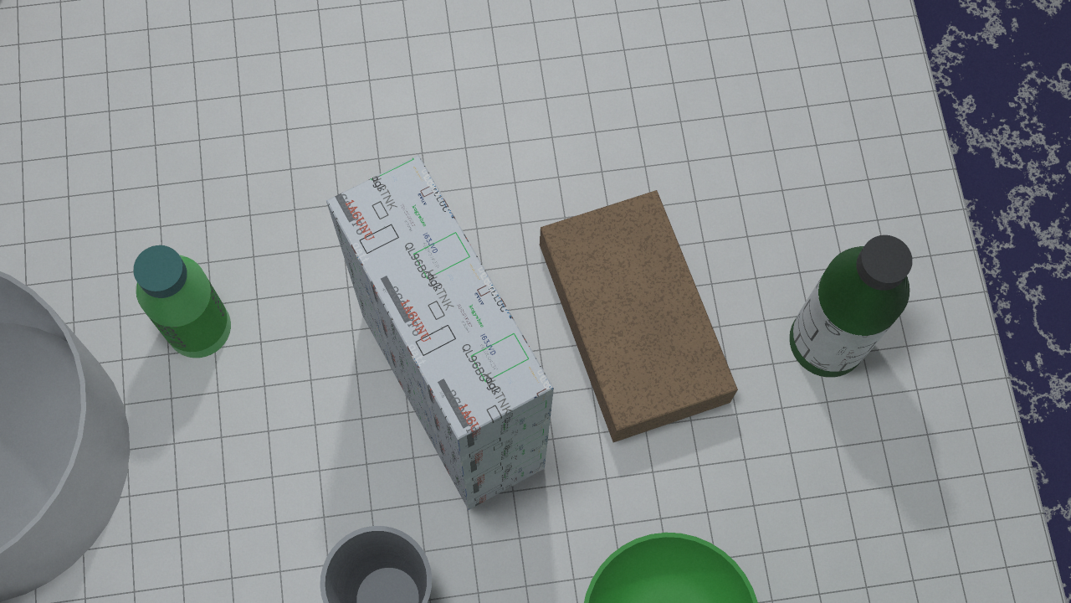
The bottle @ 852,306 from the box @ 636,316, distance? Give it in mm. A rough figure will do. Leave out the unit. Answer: 154
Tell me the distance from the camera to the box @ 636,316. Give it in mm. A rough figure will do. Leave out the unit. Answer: 953
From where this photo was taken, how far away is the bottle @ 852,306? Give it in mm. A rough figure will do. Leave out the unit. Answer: 863
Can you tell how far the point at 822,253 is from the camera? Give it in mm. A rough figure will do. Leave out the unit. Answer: 1009
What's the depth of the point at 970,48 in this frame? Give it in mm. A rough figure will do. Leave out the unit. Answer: 1927
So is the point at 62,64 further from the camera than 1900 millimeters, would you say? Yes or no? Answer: no
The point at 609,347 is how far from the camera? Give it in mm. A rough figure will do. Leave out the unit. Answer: 946
